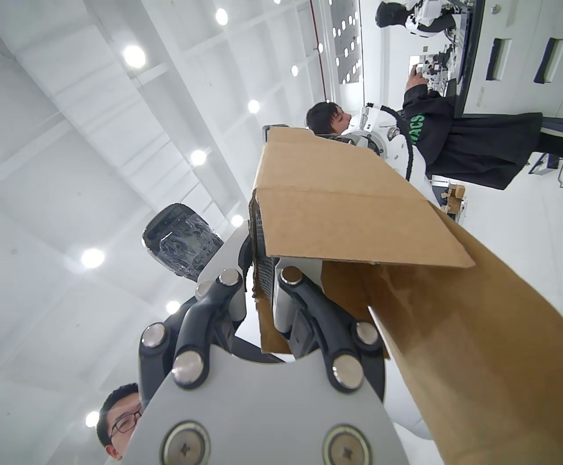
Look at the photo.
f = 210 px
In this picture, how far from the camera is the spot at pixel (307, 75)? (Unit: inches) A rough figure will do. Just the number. 211
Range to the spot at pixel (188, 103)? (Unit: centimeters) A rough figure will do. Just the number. 312
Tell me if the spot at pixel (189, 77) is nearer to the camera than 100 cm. no
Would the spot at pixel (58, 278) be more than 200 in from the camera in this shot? no
